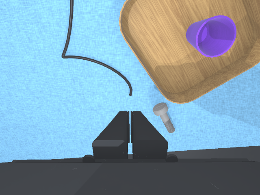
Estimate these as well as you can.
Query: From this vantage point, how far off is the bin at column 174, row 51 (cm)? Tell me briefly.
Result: The camera is 37cm from the bin at column 174, row 51.
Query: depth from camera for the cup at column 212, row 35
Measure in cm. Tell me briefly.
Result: It's roughly 33cm from the lens.
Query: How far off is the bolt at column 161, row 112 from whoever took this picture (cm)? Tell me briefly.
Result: That's 40cm.
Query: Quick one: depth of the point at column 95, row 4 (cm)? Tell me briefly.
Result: I'd estimate 33cm.
